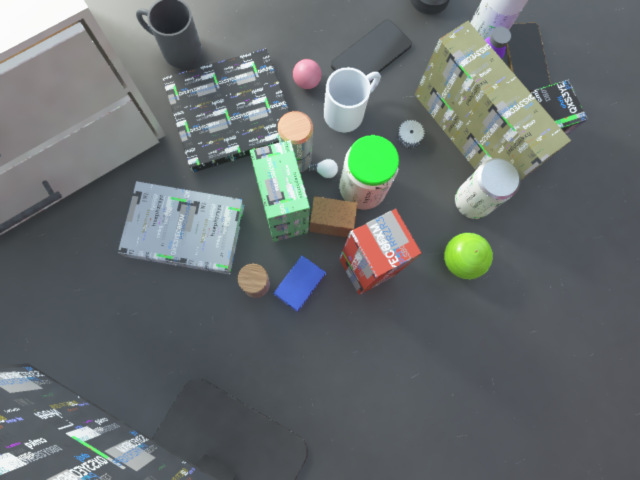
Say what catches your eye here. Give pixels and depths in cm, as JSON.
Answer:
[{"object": "bulb", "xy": [325, 168], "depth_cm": 86.1}, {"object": "ball", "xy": [307, 74], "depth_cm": 88.0}]

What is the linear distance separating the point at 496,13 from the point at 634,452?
0.734 metres

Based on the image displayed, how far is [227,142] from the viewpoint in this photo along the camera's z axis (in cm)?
87.0

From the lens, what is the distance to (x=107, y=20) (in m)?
0.939

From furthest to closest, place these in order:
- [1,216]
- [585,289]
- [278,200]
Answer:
[585,289], [1,216], [278,200]

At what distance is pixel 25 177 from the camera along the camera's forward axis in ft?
2.433

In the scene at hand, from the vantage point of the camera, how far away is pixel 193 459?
773 mm

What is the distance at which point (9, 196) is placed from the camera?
758mm

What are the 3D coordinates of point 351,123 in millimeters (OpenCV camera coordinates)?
(54, -199, 878)

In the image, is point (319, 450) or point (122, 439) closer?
point (122, 439)

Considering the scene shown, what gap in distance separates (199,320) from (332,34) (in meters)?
0.568

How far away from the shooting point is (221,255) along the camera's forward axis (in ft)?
2.682

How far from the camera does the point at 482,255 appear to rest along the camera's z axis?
80.0cm

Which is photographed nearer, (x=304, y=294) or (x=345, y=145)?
(x=304, y=294)

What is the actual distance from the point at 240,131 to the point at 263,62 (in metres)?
0.136

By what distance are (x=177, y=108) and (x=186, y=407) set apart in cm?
49.3

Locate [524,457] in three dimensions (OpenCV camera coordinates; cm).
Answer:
(31.9, 34.0, 80.2)

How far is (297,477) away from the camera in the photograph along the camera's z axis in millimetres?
783
